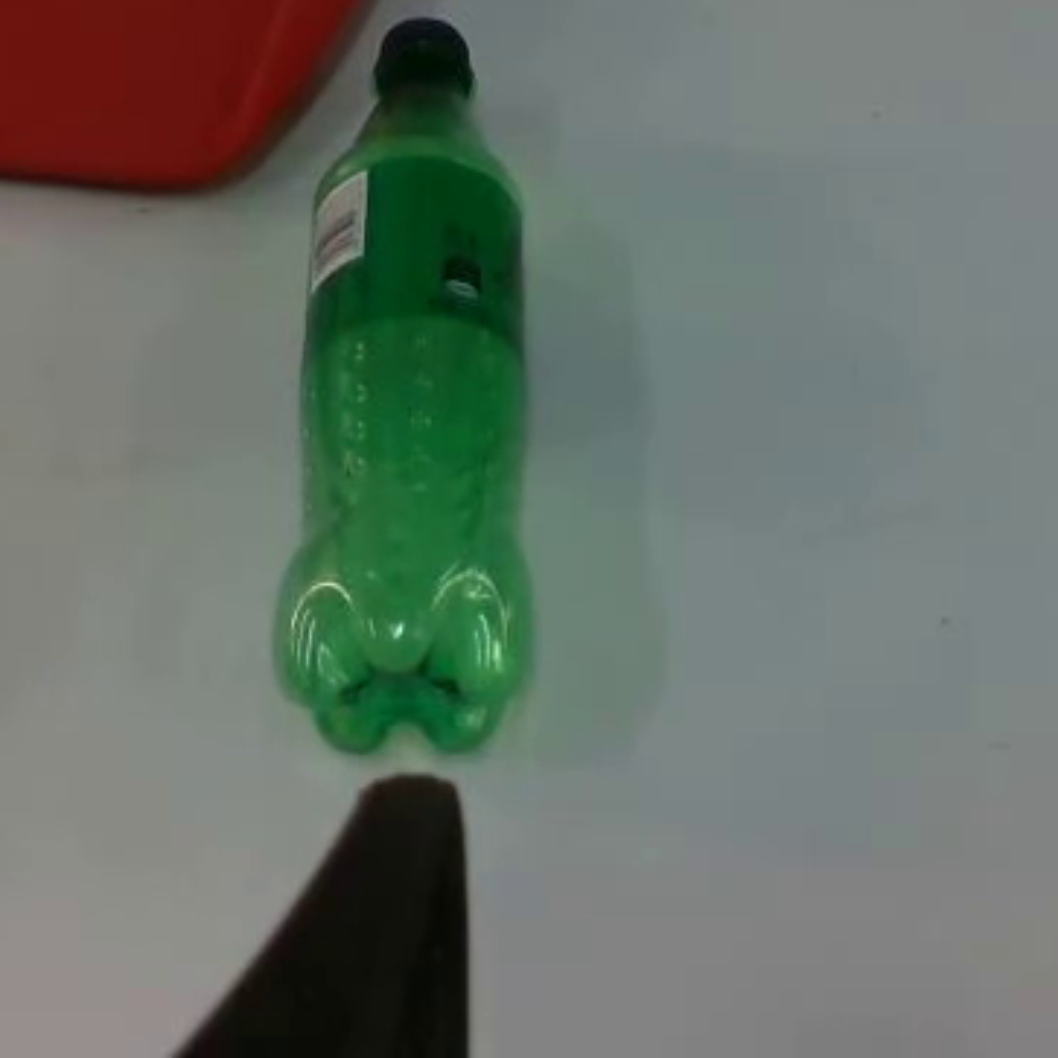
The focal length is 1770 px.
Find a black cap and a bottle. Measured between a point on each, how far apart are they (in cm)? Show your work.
Black cap: pixel (424, 53), depth ≈ 54.6 cm
Bottle: pixel (406, 598), depth ≈ 40.7 cm
Difference across the image ≈ 15.3 cm
Depth difference = 54.6 − 40.7 = 13.9 cm
Distance = √(difference across the image² + depth difference²) = √(15.3² + 13.9²) = 20.7 cm
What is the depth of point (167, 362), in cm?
52.3
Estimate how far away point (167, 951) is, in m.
0.408
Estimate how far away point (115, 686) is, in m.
0.453
